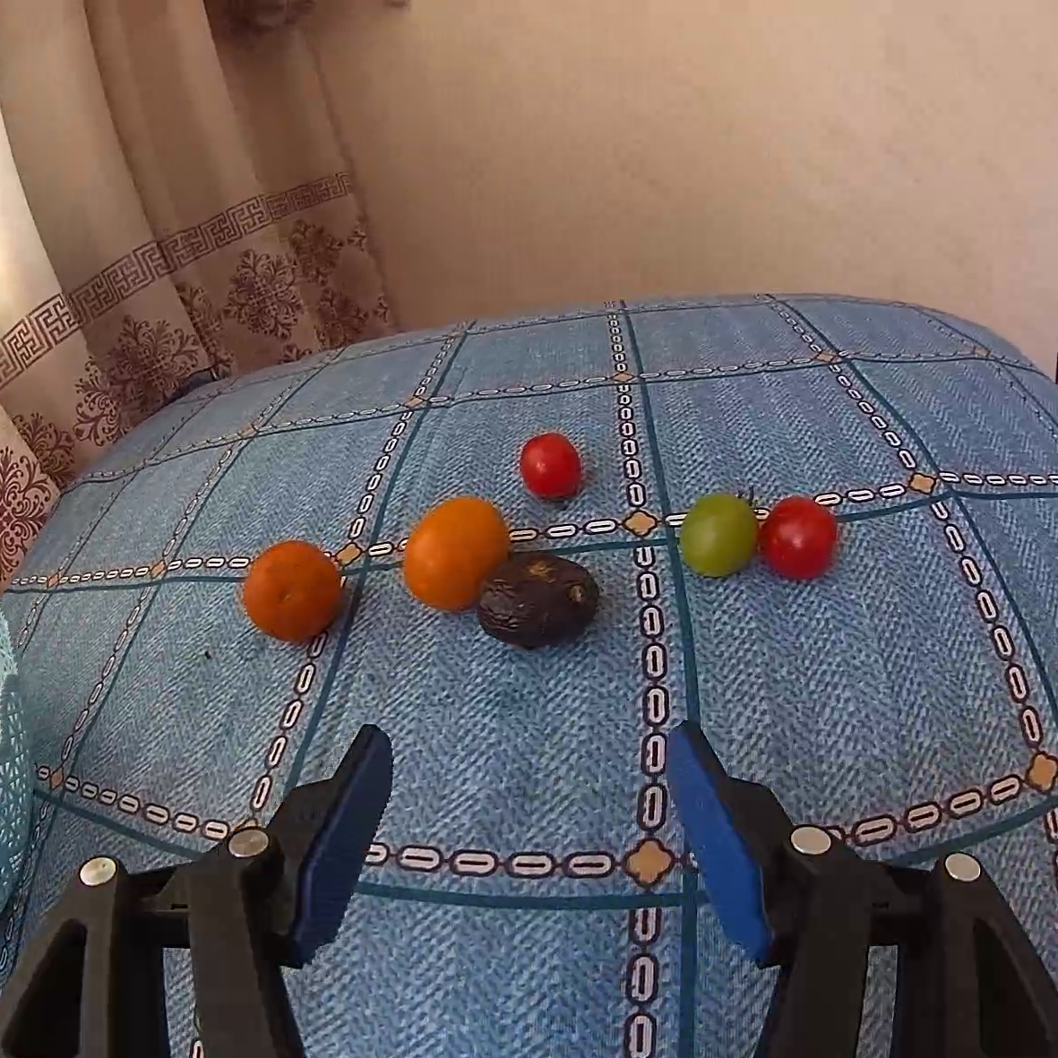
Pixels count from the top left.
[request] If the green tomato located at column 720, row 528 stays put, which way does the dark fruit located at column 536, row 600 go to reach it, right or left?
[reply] Right
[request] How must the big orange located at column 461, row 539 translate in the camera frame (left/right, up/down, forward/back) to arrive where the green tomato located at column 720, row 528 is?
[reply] Right by 8.6 cm; up by 0.4 cm; back by 1.0 cm
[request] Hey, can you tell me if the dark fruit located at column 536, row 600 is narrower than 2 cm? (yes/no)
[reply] No
